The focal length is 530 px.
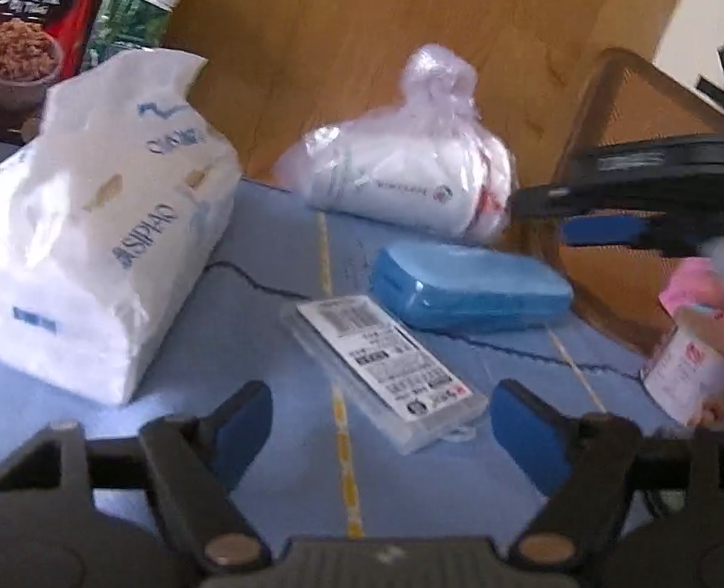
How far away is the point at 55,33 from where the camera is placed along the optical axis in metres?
0.256

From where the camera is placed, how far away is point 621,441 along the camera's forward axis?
8.6 cm

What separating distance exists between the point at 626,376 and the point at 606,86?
27.8cm

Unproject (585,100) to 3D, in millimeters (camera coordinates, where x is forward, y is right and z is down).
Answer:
(431, 205, -177)

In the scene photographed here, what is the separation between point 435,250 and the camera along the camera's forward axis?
28.7 centimetres

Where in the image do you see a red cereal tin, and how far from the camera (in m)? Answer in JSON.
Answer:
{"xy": [40, 0], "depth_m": 0.239}

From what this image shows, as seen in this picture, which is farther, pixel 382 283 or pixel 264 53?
pixel 264 53

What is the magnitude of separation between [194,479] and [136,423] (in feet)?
0.291

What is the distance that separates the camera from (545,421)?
0.356ft

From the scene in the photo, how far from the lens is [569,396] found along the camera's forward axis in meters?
0.265

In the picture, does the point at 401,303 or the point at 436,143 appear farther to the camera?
the point at 436,143

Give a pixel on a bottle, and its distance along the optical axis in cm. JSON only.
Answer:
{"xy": [132, 17], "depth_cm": 26.8}

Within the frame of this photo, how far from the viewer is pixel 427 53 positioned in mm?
354

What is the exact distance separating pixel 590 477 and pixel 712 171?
0.127 metres

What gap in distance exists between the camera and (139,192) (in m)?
0.178

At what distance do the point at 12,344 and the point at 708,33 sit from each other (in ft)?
2.111

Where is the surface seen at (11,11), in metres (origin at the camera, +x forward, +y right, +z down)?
(0.235, -0.219, -0.167)

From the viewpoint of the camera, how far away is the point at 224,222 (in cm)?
26.2

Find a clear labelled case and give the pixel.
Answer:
[388,373]

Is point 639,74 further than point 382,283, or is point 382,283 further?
point 639,74
